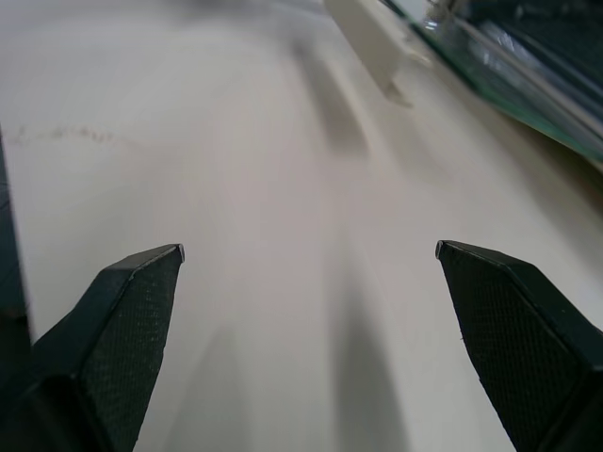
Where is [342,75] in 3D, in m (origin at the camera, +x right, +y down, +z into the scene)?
(0.034, -0.109, 0.270)

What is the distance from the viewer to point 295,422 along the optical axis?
107 millimetres

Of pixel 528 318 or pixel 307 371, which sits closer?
pixel 528 318

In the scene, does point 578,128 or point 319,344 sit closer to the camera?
point 319,344

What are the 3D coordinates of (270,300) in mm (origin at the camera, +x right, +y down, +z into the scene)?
(-9, 27, 133)

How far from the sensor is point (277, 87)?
24.1 cm

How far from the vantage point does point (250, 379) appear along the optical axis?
11.3cm

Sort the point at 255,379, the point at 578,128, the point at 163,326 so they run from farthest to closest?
1. the point at 578,128
2. the point at 255,379
3. the point at 163,326

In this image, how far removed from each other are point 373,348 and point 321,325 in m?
0.019

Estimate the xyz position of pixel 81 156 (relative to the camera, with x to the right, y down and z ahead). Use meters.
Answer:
(-0.095, -0.030, 0.163)

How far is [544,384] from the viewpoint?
0.202 feet

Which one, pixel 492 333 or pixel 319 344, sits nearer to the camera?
pixel 492 333

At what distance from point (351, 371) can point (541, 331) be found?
0.070m

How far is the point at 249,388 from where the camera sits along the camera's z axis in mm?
111

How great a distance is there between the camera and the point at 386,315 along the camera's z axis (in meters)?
0.138

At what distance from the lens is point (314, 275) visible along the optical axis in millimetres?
146

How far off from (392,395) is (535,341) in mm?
65

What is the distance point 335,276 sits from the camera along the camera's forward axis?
0.482 feet

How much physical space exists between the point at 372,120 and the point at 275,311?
0.502 feet

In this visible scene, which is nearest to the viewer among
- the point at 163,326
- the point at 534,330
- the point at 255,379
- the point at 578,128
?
the point at 534,330

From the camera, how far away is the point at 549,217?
0.204 metres

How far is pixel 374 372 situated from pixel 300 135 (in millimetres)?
134

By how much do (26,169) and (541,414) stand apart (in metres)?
0.185
